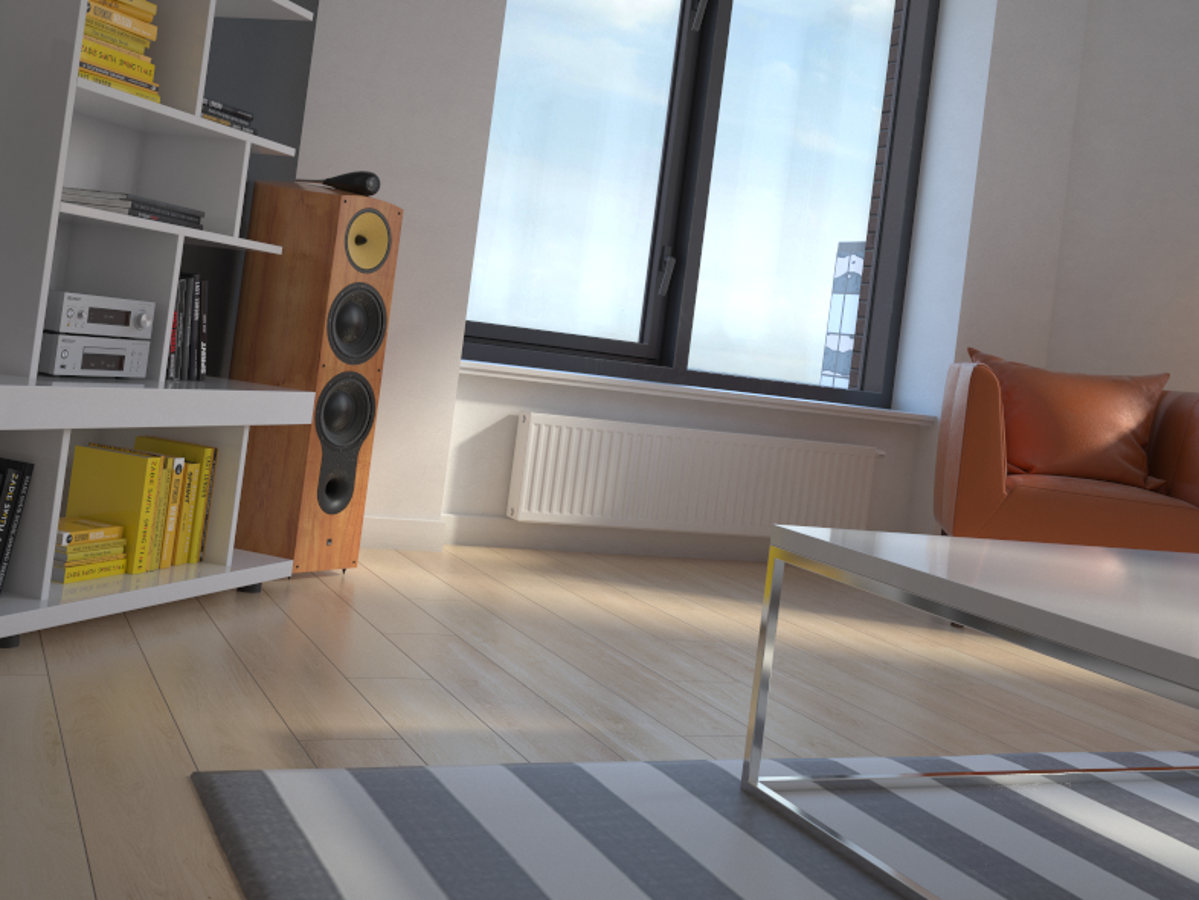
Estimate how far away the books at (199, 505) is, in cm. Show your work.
Edges: (181, 441), (170, 563)
Physical span ≈ 29.3 cm
Span in pixels = √((181 - 170)² + (563 - 441)²) = 122 px
Focal length ≈ 1350 px
Distance = focal length · physical span / span in pixels = 1350 · 29.3 / 122 = 324.2 cm
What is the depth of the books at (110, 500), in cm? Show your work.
Edges: (127, 449), (127, 572)
Physical span ≈ 27.3 cm
Span in pixels = 572 - 449 = 123 px
Distance = focal length · physical span / span in pixels = 1350 · 27.3 / 123 = 299.6 cm
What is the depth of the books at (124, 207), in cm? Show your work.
Edges: (62, 191), (202, 220)
Physical span ≈ 32.4 cm
Span in pixels = √((202 - 62)² + (220 - 191)²) = 143 px
Distance = focal length · physical span / span in pixels = 1350 · 32.4 / 143 = 305.9 cm
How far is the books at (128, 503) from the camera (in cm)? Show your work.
Edges: (128, 448), (128, 573)
Physical span ≈ 28.0 cm
Span in pixels = 573 - 448 = 125 px
Distance = focal length · physical span / span in pixels = 1350 · 28.0 / 125 = 302.4 cm
